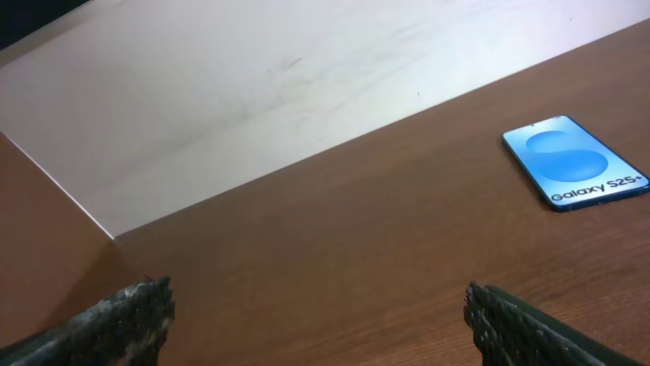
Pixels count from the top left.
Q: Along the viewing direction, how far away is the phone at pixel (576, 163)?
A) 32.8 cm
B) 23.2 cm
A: A
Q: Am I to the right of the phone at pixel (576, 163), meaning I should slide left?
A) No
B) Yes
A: A
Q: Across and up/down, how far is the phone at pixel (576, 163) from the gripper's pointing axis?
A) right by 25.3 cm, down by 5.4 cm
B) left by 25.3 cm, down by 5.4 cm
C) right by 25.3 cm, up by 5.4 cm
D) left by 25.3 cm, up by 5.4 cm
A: A
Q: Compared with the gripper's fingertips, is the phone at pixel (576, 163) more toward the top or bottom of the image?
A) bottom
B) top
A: B
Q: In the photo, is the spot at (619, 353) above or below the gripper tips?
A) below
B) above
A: A
